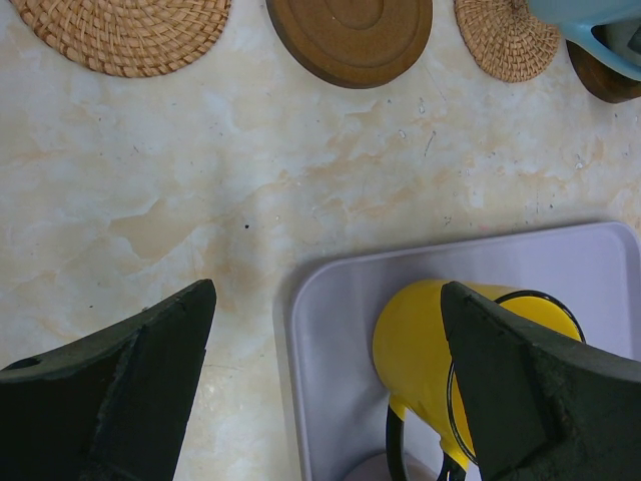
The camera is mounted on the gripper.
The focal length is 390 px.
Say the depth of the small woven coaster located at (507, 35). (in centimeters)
Around 28.4 centimeters.
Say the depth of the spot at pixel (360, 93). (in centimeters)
Around 25.0 centimeters.
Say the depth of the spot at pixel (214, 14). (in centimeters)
Around 21.5 centimeters.
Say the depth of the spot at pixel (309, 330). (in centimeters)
Around 23.7 centimeters.
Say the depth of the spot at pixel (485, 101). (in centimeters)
Around 28.4 centimeters.
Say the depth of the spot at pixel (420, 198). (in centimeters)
Around 26.6 centimeters.
